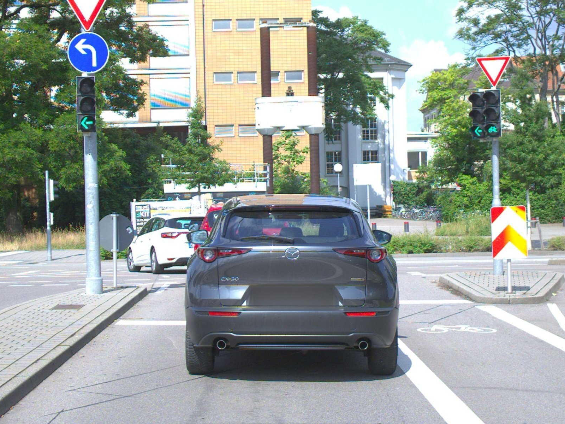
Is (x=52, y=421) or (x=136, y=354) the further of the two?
(x=136, y=354)

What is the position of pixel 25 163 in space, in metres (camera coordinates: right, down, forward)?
(-11.67, -2.20, 54.86)

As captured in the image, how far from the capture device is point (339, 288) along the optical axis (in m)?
9.31

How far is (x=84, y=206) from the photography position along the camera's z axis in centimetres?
6626

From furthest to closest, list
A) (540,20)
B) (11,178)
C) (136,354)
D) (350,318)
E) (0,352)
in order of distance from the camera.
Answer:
(540,20) > (11,178) > (136,354) > (0,352) > (350,318)

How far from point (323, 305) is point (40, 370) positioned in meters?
2.42

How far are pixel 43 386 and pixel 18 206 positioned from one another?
172ft

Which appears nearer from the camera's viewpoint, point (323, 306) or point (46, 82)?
point (323, 306)

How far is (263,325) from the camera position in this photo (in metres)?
9.19

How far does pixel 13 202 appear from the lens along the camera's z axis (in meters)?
67.8

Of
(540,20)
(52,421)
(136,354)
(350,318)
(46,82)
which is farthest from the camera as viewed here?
(540,20)

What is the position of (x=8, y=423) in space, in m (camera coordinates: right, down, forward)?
(-1.83, 1.40, 8.08)

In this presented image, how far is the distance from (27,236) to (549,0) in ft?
109

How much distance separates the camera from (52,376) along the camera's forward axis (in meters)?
9.88

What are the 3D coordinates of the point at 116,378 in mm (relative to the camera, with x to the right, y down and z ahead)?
(-1379, 1372, 10021)

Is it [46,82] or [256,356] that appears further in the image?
[46,82]

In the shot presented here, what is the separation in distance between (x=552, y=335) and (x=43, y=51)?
146ft

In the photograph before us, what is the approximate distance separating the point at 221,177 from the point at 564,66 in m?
33.5

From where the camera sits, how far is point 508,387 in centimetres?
985

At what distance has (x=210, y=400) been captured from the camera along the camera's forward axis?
9121 mm

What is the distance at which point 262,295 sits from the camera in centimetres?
933

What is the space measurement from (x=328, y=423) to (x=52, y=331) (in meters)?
5.27

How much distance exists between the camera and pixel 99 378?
396 inches
